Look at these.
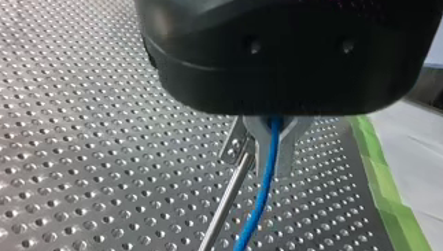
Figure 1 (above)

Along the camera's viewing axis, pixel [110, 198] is 33 cm out.
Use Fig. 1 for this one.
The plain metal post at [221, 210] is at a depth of 26 cm.
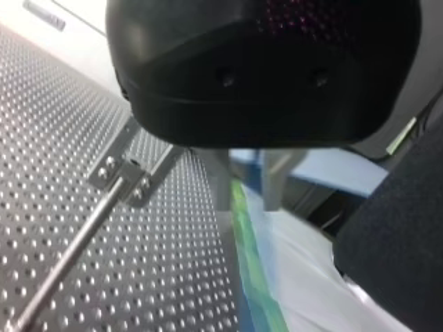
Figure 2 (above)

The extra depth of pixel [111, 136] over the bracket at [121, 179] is 40 cm.
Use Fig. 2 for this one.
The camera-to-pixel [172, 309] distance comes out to 34 cm.
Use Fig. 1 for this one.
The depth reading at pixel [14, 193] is 30 cm.
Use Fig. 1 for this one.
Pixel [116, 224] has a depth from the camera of 31 cm.
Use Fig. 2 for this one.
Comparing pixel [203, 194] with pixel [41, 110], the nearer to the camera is pixel [41, 110].
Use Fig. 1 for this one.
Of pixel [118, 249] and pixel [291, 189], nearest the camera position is pixel [118, 249].
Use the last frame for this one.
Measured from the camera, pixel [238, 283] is 45 cm away.
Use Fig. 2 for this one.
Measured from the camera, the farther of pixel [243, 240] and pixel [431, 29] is pixel [431, 29].
